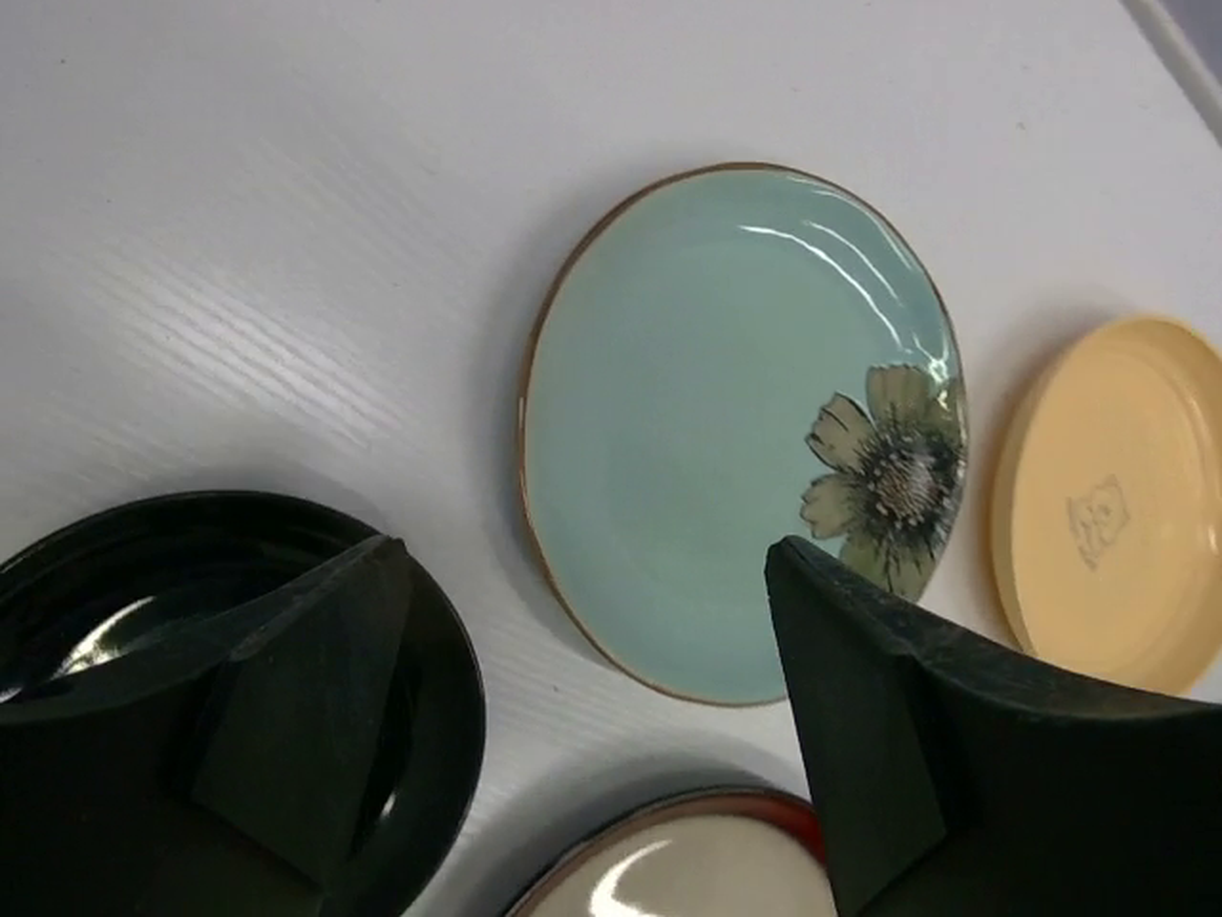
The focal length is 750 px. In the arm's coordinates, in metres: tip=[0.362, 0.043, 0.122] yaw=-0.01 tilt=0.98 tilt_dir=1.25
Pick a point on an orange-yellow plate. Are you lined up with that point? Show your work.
Orange-yellow plate: at (1110, 476)
Where the gripper would land if it went straight down: (461, 524)
Offset right in the image: about 0.342 m
Offset up in the image: about 0.015 m
Image right, in the arm's axes = (cos(yaw), sin(yaw)) = (cos(-0.01), sin(-0.01)) = (1.000, -0.010)
Image up, in the arm's axes = (-sin(yaw), cos(yaw)) = (0.010, 1.000)
Move = offset right * image right + offset up * image up = 0.342 * (1.000, -0.010) + 0.015 * (0.010, 1.000) = (0.342, 0.012) m
Goal = tip + move = (0.362, 0.043) + (0.342, 0.012) = (0.704, 0.055) m
Distance to move = sqrt(0.342^2 + 0.012^2) = 0.342 m
Lined up (within 0.02 m)? 0.342 >= 0.02, so no
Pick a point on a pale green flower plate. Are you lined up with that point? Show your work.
Pale green flower plate: at (739, 386)
Where the gripper would land if it went straight down: (461, 524)
Offset right in the image: about 0.109 m
Offset up in the image: about 0.051 m
Image right, in the arm's axes = (cos(yaw), sin(yaw)) = (cos(-0.01), sin(-0.01)) = (1.000, -0.010)
Image up, in the arm's axes = (-sin(yaw), cos(yaw)) = (0.010, 1.000)
Move = offset right * image right + offset up * image up = 0.109 * (1.000, -0.010) + 0.051 * (0.010, 1.000) = (0.110, 0.050) m
Goal = tip + move = (0.362, 0.043) + (0.110, 0.050) = (0.472, 0.093) m
Distance to move = sqrt(0.110^2 + 0.050^2) = 0.121 m
Lined up (within 0.02 m)? 0.121 >= 0.02, so no
